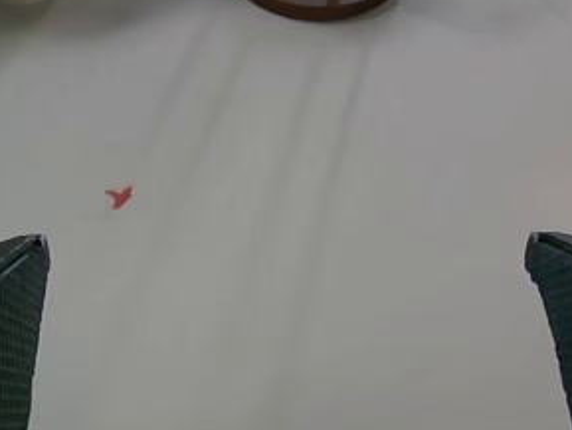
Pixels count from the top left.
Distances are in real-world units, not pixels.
How far are point (262, 389) and point (226, 359) from each other?
18 mm
Looking at this photo, what's the depth of point (293, 266)?
342 mm
Which one is more distant from the lens: point (226, 359) or point (329, 163)?
point (329, 163)
From where this photo was taken, how far away is point (262, 389)?
310 mm
What depth would a depth sensor at the camera report for point (16, 270)?
87 mm
